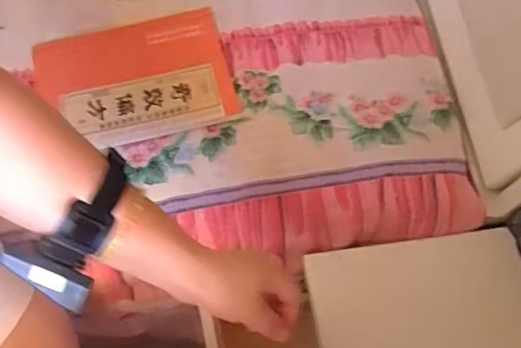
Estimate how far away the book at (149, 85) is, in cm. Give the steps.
Edges: (34, 87), (222, 44)
Real span ≈ 22.8 cm
Apparent span = sqrt((222 - 34)^2 + (87 - 44)^2) = 193 px
Focal length ≈ 560 px
Depth = focal length * real span / apparent span = 560 * 22.8 / 193 = 66.2 cm
